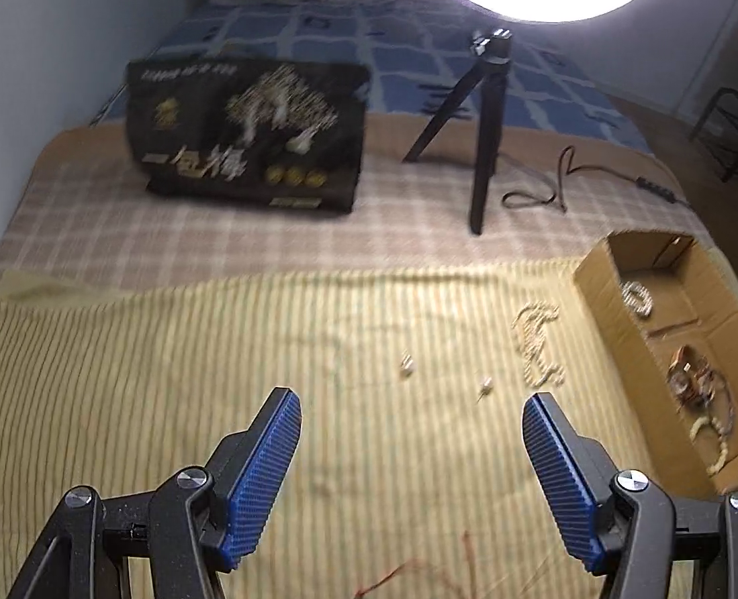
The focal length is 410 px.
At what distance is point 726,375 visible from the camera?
32.4cm

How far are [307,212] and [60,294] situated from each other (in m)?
0.258

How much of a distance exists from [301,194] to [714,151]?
2160 millimetres

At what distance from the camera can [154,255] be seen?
13.66 inches

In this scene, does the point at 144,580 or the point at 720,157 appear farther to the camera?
the point at 720,157

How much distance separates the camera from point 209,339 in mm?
309

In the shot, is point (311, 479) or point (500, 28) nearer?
point (311, 479)

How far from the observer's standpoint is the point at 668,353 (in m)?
0.338

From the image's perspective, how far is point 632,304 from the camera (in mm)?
353

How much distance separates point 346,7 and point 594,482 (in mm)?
1103

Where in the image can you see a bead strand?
[534, 347]

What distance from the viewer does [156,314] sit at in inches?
12.26

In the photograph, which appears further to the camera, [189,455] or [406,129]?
[406,129]

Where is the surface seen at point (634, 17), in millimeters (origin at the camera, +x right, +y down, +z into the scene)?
(1139, -1257, 1220)

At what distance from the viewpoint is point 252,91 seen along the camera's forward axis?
0.316 metres

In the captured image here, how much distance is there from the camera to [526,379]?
0.317 m

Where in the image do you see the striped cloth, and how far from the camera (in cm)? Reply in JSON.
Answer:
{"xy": [105, 378], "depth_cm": 27.4}

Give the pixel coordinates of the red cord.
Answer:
(440, 595)

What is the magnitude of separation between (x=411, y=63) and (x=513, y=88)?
0.199 metres

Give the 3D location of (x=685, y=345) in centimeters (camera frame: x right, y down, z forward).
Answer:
(33.7, 5.2, 34.6)
